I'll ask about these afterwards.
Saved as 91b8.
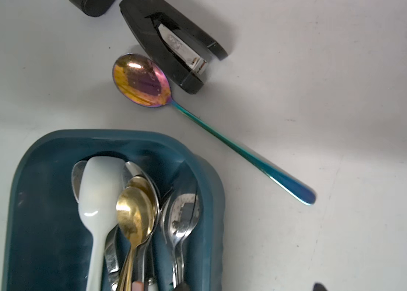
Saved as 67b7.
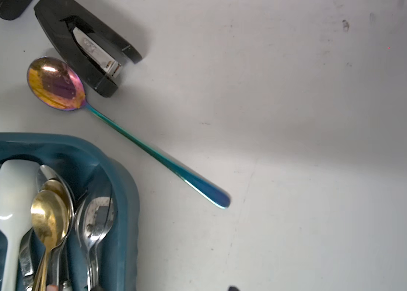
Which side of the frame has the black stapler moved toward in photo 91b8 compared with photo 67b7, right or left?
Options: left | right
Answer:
right
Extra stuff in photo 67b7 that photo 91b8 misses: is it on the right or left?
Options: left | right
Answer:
right
